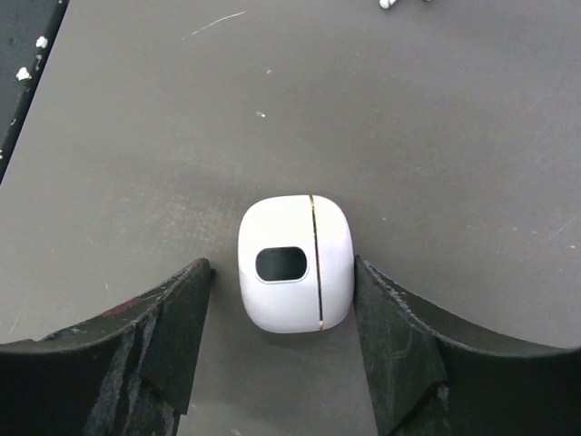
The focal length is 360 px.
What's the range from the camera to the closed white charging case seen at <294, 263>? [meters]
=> About 0.130 meters.
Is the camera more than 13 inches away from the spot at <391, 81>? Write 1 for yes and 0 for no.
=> 0
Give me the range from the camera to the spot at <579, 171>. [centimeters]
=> About 16.4 centimeters.
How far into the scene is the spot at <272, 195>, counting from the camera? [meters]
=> About 0.155 meters.
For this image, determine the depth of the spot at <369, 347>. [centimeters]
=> About 12.1 centimeters.
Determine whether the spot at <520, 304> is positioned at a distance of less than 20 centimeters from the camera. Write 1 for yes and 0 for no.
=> 1
